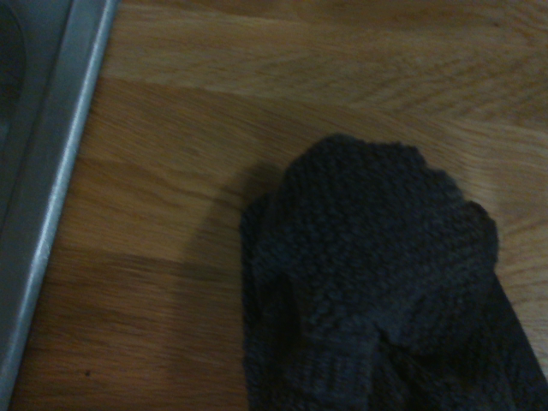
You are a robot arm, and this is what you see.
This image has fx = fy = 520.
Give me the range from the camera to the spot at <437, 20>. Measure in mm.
293
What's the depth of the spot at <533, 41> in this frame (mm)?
287
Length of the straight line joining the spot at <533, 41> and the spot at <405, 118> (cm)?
8.4
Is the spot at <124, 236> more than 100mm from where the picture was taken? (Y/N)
Y
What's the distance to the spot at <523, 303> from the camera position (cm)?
24.9
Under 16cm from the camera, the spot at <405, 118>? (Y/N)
N
